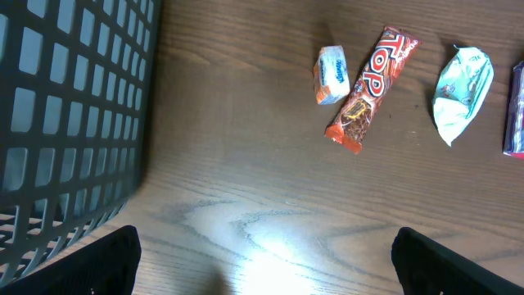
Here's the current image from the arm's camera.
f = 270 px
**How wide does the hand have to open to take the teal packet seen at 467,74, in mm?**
around 55 millimetres

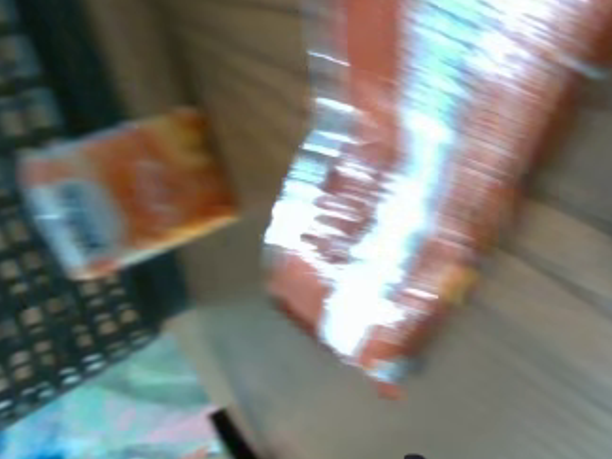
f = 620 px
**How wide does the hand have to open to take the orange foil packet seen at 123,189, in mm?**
around 75 millimetres

